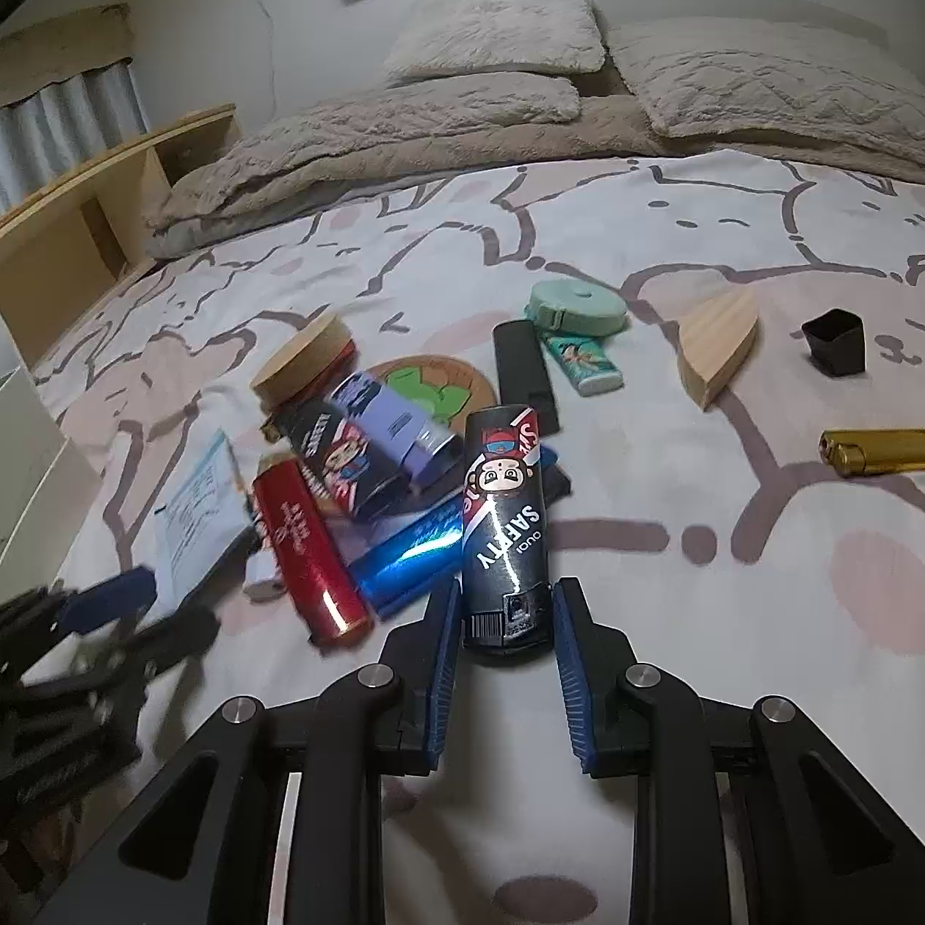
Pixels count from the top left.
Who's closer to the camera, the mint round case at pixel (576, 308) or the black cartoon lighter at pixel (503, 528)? The black cartoon lighter, it seems.
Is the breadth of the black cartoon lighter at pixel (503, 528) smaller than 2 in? yes
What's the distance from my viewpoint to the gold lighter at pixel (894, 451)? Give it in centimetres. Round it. Roughly 13 cm from the viewpoint.
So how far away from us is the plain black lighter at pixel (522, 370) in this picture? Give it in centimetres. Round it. Around 19 cm.
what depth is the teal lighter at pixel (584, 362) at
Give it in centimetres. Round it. I'd say 19 cm.
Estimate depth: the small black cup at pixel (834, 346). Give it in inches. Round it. 6 in, roughly.
